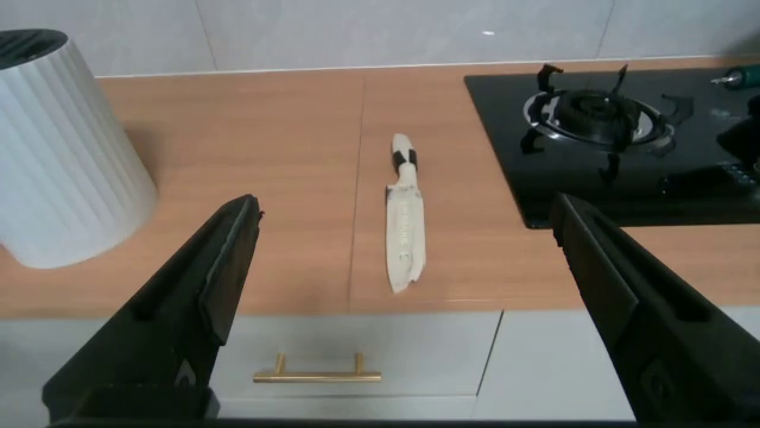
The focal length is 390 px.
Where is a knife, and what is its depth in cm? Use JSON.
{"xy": [405, 256], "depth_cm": 35.3}
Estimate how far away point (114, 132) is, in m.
0.421
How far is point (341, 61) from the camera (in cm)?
76.6
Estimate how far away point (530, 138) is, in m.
0.495
